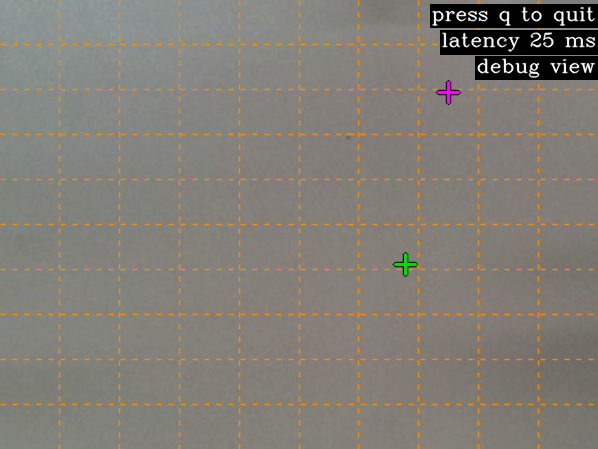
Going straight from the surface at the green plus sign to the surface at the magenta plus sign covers 5.3 inches.
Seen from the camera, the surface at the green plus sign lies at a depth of 22.4 inches.
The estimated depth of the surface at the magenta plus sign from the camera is 21.2 inches.
